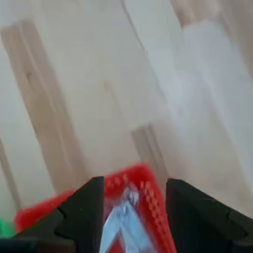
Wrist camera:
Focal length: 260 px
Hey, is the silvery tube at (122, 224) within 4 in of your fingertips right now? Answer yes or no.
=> No
